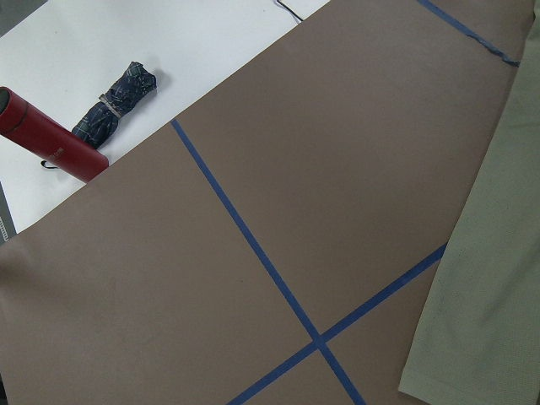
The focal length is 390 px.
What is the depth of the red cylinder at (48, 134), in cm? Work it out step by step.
Physical size ≈ 6.3 cm
Opposite edges: (35, 153), (56, 123)
Apparent size = √((56 − 35)² + (153 − 123)²) = 37 px
Depth = focal length × physical size ÷ apparent size = 390 × 6.3 ÷ 37 = 66.4 cm
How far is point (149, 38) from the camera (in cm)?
86.3
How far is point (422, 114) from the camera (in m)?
0.51
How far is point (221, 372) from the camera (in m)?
0.46
